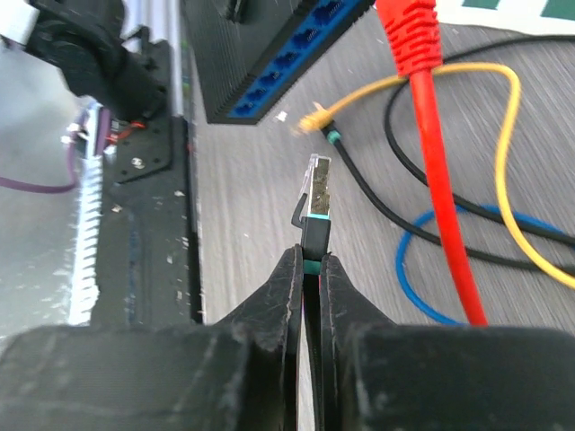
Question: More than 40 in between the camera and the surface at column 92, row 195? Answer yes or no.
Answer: no

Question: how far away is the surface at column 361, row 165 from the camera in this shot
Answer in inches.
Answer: 13.5 in

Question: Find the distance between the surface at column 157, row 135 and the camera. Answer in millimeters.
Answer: 437 mm

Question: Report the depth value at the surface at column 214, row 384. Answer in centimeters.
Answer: 3.3 cm

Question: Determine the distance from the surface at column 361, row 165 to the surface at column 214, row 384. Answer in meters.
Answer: 0.323 m

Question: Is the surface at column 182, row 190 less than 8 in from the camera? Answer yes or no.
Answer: no

